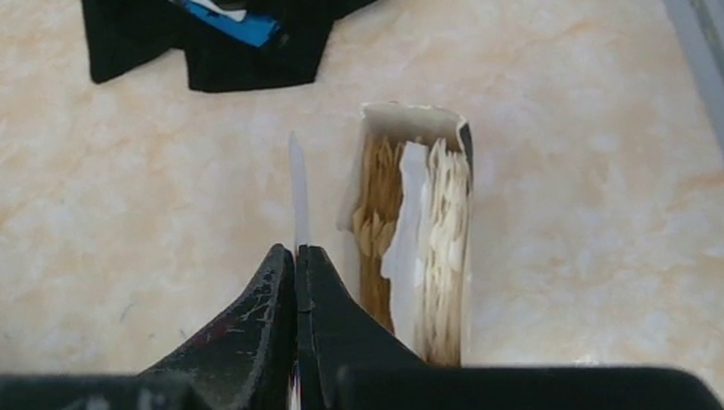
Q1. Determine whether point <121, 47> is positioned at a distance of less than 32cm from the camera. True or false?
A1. false

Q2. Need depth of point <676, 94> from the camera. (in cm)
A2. 42.1cm

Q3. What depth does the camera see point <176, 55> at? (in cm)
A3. 49.6cm

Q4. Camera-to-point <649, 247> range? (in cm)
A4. 40.5cm

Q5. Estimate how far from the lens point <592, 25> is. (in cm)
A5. 44.2cm

